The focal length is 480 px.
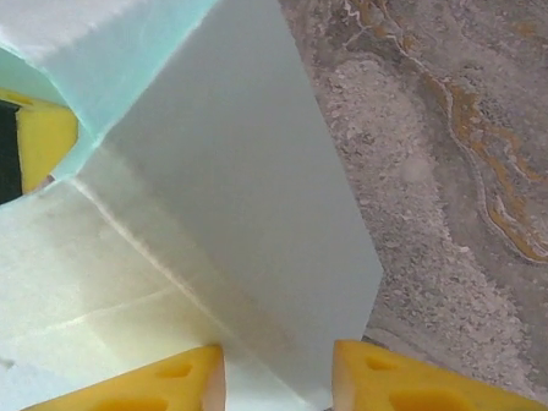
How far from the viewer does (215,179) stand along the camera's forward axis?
0.084 meters

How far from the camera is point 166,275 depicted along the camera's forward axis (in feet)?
0.260

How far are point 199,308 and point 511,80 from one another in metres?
0.175

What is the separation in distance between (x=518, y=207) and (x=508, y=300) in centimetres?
3.7

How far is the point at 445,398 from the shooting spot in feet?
0.237

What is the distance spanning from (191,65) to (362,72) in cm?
16.4

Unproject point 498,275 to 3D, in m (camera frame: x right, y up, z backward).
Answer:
(0.090, -0.028, -0.191)

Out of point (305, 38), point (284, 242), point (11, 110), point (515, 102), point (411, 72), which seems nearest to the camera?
point (284, 242)

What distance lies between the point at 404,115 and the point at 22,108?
0.159m

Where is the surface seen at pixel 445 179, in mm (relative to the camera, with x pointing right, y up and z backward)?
(74, 11, -205)

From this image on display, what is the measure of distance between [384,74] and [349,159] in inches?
1.73

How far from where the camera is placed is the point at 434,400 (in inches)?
2.88

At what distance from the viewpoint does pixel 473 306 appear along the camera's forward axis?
0.636ft

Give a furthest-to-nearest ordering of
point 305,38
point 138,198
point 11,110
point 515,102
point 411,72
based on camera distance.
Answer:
1. point 305,38
2. point 411,72
3. point 515,102
4. point 11,110
5. point 138,198

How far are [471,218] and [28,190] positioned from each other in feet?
0.588

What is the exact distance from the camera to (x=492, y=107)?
0.200 m

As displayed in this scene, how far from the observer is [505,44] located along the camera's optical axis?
20.1 cm

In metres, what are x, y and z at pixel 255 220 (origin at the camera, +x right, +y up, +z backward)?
(-0.004, -0.003, -0.094)

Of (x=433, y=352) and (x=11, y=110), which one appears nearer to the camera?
(x=11, y=110)

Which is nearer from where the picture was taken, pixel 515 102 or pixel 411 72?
pixel 515 102

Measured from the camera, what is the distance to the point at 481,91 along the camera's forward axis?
0.203 metres

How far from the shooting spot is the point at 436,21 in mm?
216
